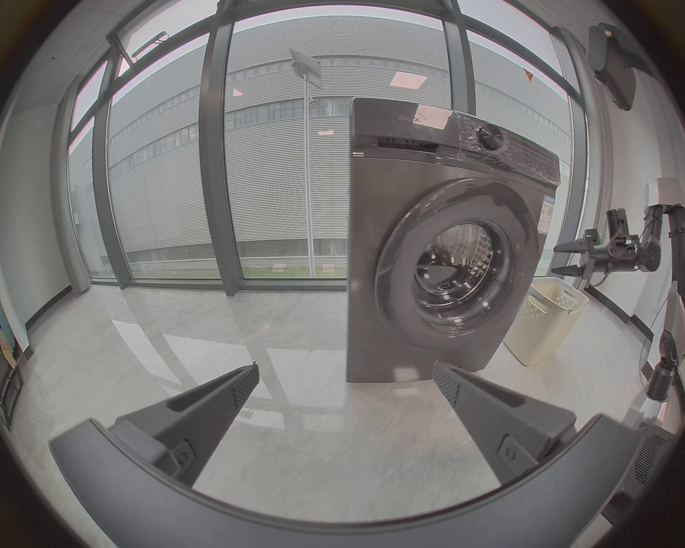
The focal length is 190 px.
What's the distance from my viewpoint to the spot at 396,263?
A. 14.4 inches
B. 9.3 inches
A
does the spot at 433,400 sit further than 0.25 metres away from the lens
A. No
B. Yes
B
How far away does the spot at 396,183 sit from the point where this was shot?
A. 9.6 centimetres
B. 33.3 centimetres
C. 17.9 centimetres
B
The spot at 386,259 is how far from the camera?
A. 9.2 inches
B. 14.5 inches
B
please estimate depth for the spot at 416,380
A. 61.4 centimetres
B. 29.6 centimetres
A
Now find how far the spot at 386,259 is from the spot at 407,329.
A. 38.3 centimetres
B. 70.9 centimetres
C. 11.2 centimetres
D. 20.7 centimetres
D
